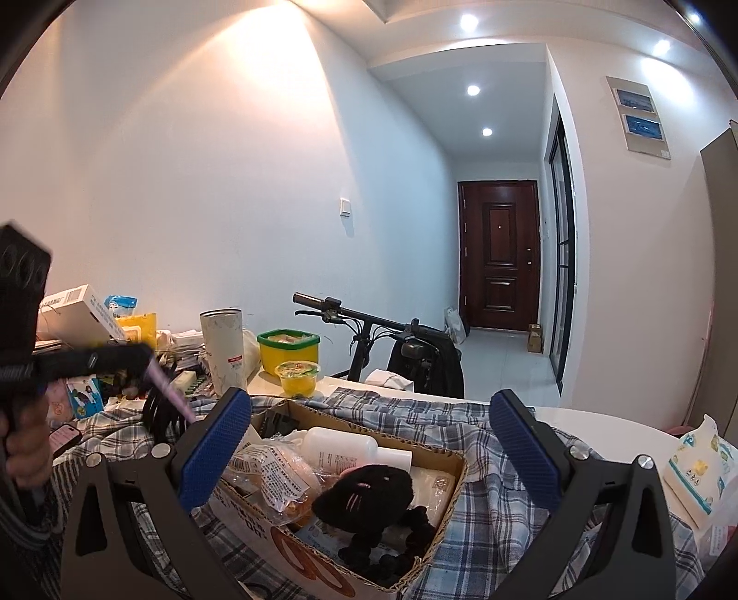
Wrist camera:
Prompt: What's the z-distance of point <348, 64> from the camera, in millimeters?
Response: 1285mm

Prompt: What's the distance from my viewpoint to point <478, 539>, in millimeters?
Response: 186mm

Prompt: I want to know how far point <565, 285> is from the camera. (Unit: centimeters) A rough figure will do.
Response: 212cm

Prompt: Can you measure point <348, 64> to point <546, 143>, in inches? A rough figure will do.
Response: 79in

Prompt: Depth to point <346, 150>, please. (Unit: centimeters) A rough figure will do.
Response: 139cm

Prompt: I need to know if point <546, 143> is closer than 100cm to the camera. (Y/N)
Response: N

